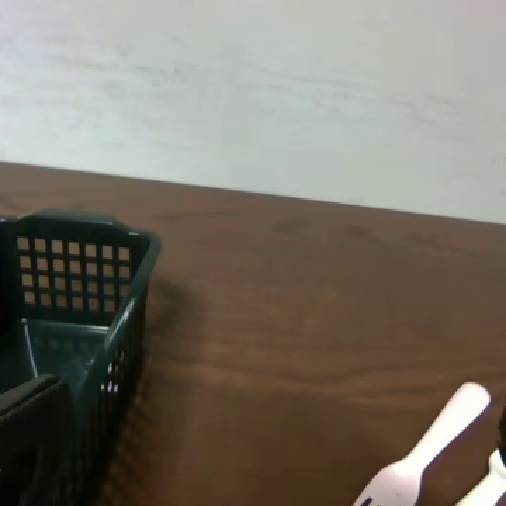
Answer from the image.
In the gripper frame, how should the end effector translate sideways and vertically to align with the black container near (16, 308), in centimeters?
Left 20.2 centimetres, down 11.0 centimetres

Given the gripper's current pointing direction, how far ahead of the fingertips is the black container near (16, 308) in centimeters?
21.9 centimetres

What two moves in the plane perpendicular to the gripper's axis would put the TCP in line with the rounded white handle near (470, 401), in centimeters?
Right 13.8 centimetres, down 17.1 centimetres

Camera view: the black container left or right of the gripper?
Left

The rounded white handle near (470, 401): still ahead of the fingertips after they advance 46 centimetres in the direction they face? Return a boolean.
False

